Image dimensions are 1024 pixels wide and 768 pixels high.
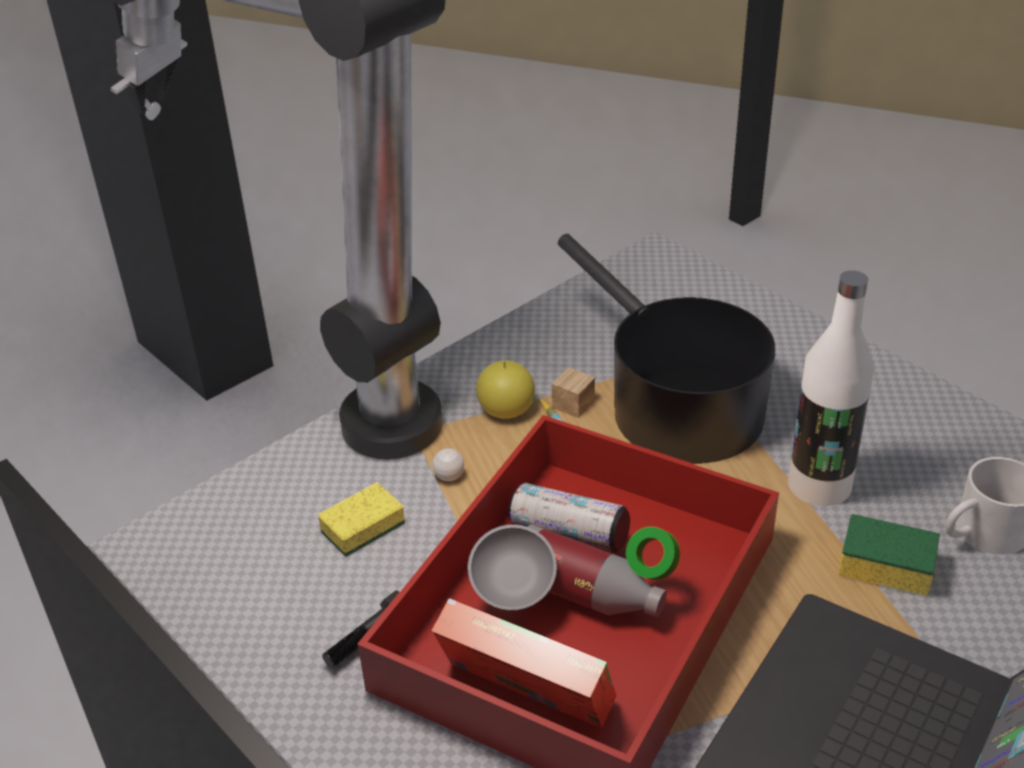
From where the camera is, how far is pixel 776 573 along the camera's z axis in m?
1.439

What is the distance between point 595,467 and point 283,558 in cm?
38.6

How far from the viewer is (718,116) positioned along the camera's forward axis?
4217 mm

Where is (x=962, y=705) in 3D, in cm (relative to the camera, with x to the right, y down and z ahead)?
(45.1, 32.2, 127.6)

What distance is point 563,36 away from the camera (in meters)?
4.493

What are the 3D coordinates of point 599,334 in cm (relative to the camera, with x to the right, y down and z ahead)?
(12.3, -7.0, 180.1)

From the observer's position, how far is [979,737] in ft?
4.093

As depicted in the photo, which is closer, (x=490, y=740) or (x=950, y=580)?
(x=490, y=740)

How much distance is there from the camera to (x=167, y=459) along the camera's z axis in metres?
2.969

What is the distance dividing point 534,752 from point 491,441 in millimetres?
488

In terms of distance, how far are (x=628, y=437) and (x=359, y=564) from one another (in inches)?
15.06

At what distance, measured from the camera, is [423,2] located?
124.6cm

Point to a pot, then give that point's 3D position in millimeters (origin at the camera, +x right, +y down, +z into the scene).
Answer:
(688, 362), at (239, -29, 1725)

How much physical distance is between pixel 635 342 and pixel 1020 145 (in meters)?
2.825

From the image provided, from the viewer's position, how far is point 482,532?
4.821ft

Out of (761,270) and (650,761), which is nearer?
(650,761)

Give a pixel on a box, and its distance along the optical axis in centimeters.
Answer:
[526,662], 124.1 centimeters

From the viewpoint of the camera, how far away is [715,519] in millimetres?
1498

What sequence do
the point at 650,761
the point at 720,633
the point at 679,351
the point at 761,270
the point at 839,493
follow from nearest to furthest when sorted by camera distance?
the point at 650,761
the point at 720,633
the point at 839,493
the point at 679,351
the point at 761,270
